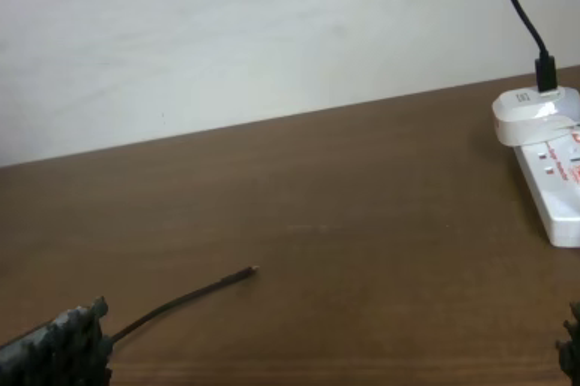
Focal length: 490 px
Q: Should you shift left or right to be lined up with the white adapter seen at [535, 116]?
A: Right
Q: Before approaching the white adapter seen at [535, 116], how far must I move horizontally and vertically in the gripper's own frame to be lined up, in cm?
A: Right by 15.6 centimeters / down by 6.2 centimeters
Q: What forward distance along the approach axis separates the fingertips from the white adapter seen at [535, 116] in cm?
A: 30.2 centimeters
